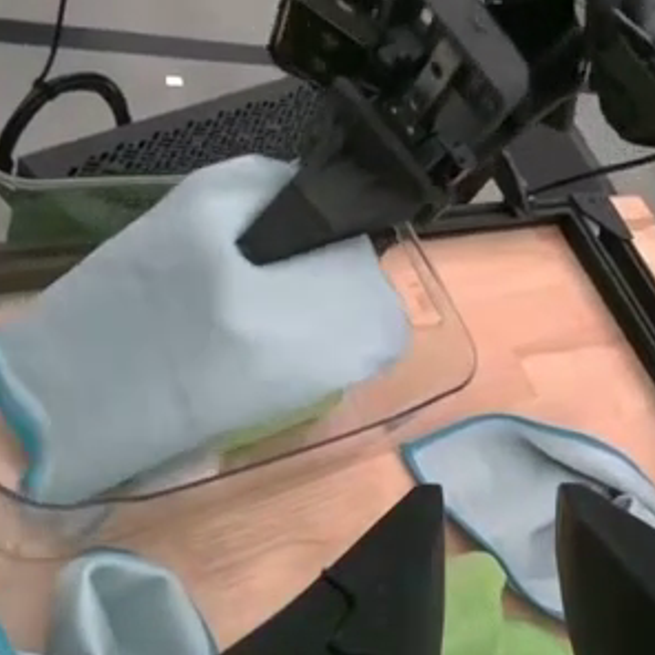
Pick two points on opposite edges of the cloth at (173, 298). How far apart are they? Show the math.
Real span: about 10.0 cm
Opposite edges: (142, 218), (230, 445)
Span in the image = sqrt((230 - 142)^2 + (445 - 218)^2) = 243 px
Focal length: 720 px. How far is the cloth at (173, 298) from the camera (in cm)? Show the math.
Distance = focal length * real span / span in the image = 720 * 10.0 / 243 = 29.6 cm
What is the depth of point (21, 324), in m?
0.316
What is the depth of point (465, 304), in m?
0.601
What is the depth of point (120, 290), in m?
0.297
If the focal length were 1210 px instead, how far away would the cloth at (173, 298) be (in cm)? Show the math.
Distance = focal length * real span / span in the image = 1210 * 10.0 / 243 = 49.8 cm
